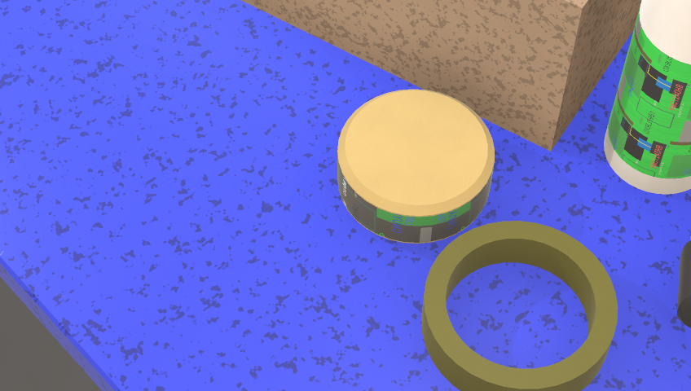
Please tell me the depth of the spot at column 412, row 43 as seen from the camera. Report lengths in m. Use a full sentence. The spot at column 412, row 43 sits 0.762 m from the camera.
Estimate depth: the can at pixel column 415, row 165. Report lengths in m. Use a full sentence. The depth of the can at pixel column 415, row 165 is 0.713 m.
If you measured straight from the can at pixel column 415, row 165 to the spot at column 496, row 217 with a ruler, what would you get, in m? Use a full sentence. The real-world distance between the can at pixel column 415, row 165 and the spot at column 496, row 217 is approximately 0.059 m.
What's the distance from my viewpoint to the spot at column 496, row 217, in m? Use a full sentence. The camera depth at the spot at column 496, row 217 is 0.737 m.
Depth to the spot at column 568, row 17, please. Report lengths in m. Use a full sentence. The distance from the camera to the spot at column 568, row 17 is 0.674 m.
